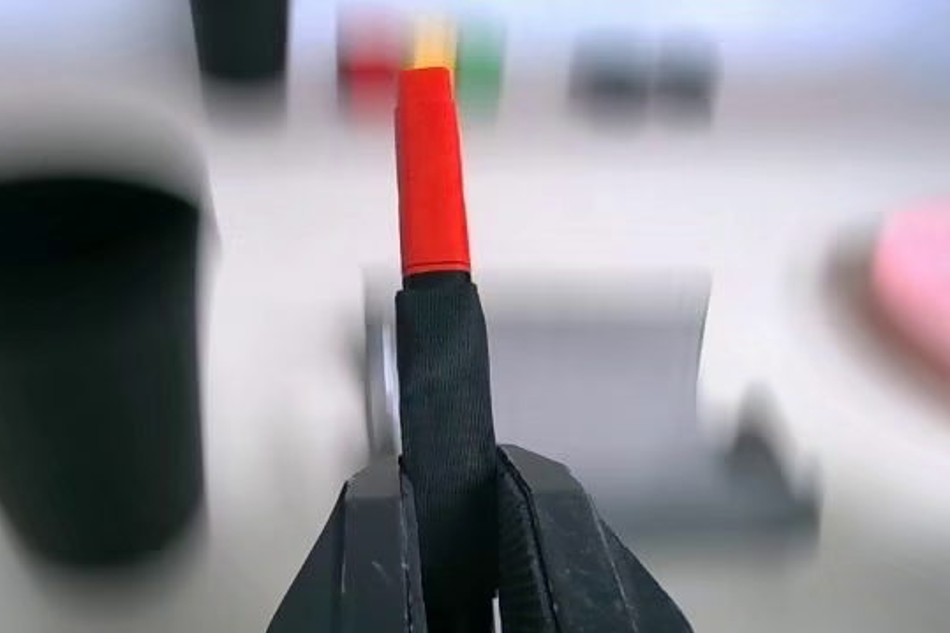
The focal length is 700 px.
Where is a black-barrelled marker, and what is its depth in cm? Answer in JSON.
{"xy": [434, 217], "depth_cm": 11.2}
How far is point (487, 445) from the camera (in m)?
0.098
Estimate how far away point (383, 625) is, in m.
0.063
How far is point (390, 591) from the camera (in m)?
0.067
